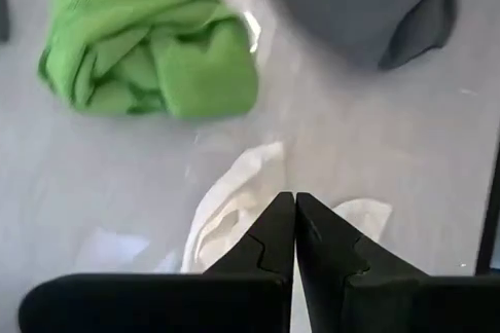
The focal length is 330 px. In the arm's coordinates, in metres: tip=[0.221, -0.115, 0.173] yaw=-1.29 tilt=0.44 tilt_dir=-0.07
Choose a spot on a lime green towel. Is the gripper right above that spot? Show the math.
Lime green towel: at (146, 56)
Where the gripper would land: (245, 187)
Gap right in the image: about -0.076 m
Gap up in the image: about 0.098 m
Image right, in the arm's axes = (cos(yaw), sin(yaw)) = (cos(-1.29), sin(-1.29)) = (0.277, -0.961)
Image up, in the arm's axes = (-sin(yaw), cos(yaw)) = (0.961, 0.277)
Move = gap right * image right + gap up * image up = -0.076 * (0.277, -0.961) + 0.098 * (0.961, 0.277) = (0.073, 0.100) m
Target = tip + move = (0.221, -0.115) + (0.073, 0.100) = (0.294, -0.015) m
Length of the move = sqrt(0.073^2 + 0.100^2) = 0.124 m
Lined up (within 0.02 m)? 0.124 >= 0.02, so no
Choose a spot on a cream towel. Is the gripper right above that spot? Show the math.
Cream towel: at (228, 205)
Where the gripper would land: (245, 187)
Gap right in the image: about -0.014 m
Gap up in the image: about -0.016 m
Image right, in the arm's axes = (cos(yaw), sin(yaw)) = (cos(-1.29), sin(-1.29)) = (0.277, -0.961)
Image up, in the arm's axes = (-sin(yaw), cos(yaw)) = (0.961, 0.277)
Move = gap right * image right + gap up * image up = -0.014 * (0.277, -0.961) + (-0.016) * (0.961, 0.277) = (-0.019, 0.009) m
Target = tip + move = (0.221, -0.115) + (-0.019, 0.009) = (0.202, -0.106) m
Length of the move = sqrt((-0.019)^2 + 0.009^2) = 0.021 m
Lined up (within 0.02 m)? 0.021 >= 0.02, so no
